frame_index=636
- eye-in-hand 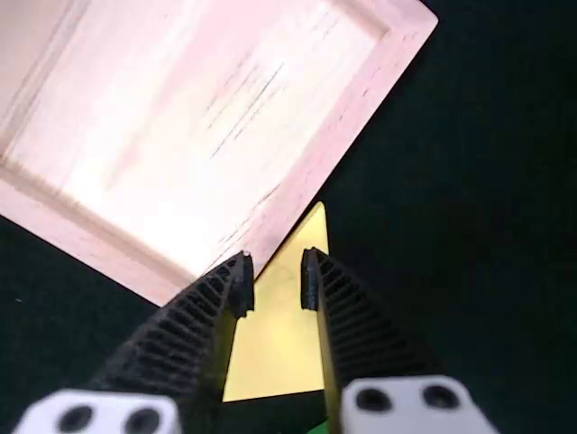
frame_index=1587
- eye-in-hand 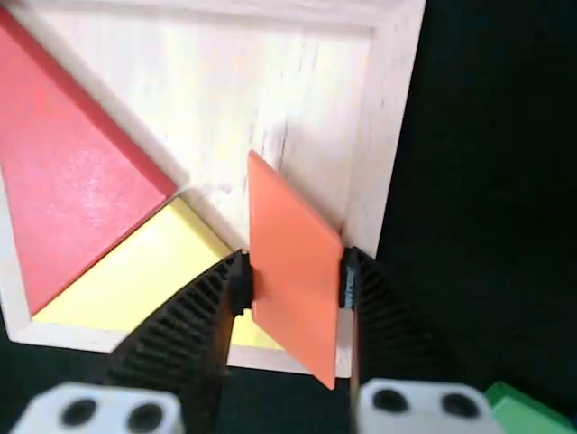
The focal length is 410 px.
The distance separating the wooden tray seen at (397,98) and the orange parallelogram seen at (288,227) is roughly 0.046 m.
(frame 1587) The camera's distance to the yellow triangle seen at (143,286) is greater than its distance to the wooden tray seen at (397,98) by 0.029 m.
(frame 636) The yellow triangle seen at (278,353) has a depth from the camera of 0.155 m.
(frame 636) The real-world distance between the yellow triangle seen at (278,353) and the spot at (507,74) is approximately 0.124 m.
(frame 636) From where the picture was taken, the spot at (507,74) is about 0.132 m away.
